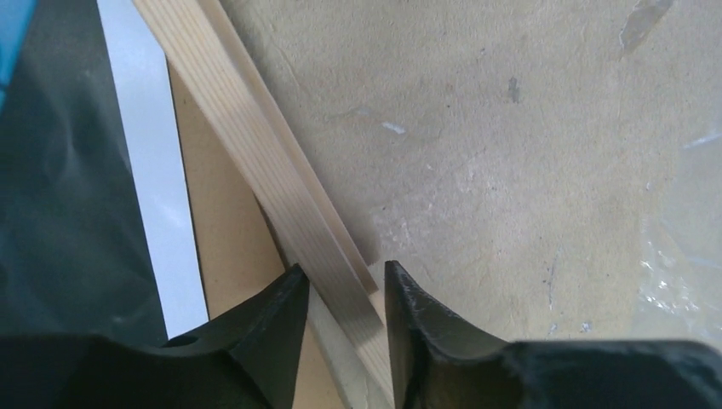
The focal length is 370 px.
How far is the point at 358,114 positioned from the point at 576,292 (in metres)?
0.147

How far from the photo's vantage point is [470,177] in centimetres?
15.7

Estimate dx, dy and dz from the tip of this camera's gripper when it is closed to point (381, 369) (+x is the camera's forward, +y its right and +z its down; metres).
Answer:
(0.004, 0.014, 0.042)

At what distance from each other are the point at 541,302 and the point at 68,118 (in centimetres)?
21.3

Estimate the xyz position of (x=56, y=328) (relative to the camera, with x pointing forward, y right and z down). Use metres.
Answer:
(0.135, -0.116, 0.045)

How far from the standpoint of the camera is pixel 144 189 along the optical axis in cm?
12.7

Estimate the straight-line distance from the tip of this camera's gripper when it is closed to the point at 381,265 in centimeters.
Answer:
1.8

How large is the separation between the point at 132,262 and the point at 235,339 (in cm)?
8.7

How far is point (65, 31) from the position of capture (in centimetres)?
11.0

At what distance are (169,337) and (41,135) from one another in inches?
3.33

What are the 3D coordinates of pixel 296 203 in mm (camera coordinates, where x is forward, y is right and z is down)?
(122, -23, -2)

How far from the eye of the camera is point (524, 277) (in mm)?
179

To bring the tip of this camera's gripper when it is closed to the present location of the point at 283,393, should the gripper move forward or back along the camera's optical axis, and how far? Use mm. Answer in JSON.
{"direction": "back", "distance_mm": 49}

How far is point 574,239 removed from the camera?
0.586 ft

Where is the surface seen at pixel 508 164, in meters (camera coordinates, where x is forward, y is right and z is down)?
(0.159, 0.062, -0.019)

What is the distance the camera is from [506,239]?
17.0 cm

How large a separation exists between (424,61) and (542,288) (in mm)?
126

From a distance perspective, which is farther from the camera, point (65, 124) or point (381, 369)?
point (381, 369)

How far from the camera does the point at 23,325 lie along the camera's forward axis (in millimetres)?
132

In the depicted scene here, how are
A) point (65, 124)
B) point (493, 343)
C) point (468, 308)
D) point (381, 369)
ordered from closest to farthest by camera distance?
point (493, 343) < point (65, 124) < point (381, 369) < point (468, 308)

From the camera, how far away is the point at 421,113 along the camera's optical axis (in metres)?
0.144

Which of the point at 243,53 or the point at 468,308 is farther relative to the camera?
the point at 468,308

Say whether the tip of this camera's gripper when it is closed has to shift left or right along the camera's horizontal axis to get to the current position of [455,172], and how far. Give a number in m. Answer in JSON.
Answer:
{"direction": "right", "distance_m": 0.046}

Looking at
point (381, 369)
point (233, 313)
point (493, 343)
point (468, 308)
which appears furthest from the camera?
point (468, 308)

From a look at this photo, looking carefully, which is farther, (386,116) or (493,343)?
(386,116)

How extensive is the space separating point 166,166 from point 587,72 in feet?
0.561

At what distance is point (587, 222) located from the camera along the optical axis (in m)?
0.177
